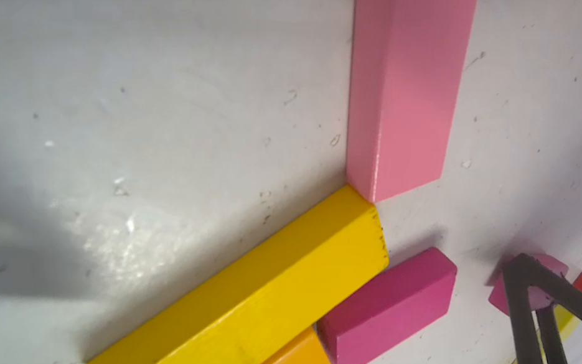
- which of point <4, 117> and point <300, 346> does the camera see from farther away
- Comparing how far point <4, 117> and point <300, 346> are from the camera, the farther is point <300, 346>.
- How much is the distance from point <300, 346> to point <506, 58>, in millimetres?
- In the real scene, point <300, 346> and point <506, 58> are separated by 116 mm, point to point.
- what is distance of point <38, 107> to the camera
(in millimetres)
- Seen from the camera, point <38, 107> lies at a depth of 85 mm.
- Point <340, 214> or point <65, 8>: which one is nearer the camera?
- Of point <340, 214> and point <65, 8>, the camera is closer to point <65, 8>.
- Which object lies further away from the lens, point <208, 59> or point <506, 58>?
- Between point <208, 59> and point <506, 58>, the one lying at greater depth is point <506, 58>.
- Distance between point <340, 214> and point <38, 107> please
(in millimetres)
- The estimated distance from point <38, 107> to point <340, 214> is 76 mm.
